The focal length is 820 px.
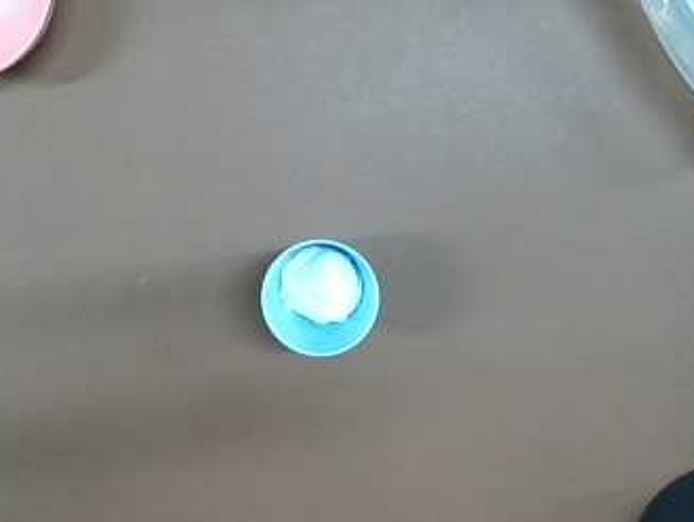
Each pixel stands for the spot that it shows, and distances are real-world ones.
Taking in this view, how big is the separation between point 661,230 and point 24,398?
496mm

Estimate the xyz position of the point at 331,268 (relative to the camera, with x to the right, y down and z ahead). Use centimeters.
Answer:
(-1.2, 0.6, 59.7)

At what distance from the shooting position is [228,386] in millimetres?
616

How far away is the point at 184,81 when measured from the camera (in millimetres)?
584

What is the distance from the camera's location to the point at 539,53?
0.585 metres

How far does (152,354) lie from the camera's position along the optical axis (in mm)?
612

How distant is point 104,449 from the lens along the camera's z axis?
0.621 meters

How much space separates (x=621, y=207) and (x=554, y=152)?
0.211 ft

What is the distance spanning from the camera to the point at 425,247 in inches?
23.74

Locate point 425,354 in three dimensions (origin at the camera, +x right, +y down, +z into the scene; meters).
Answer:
(0.059, 0.071, 0.614)

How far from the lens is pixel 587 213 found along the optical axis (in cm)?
60.1

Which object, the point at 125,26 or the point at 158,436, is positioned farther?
the point at 158,436

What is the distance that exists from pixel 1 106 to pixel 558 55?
15.72 inches

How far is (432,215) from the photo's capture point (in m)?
0.600

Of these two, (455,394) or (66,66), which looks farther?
(455,394)

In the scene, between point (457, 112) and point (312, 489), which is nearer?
point (457, 112)

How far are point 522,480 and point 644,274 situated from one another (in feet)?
0.600

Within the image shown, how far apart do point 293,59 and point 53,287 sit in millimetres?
244

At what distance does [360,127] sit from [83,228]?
21.7 cm

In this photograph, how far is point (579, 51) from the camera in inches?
23.02

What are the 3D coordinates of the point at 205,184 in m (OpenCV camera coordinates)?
(-0.103, -0.055, 0.595)
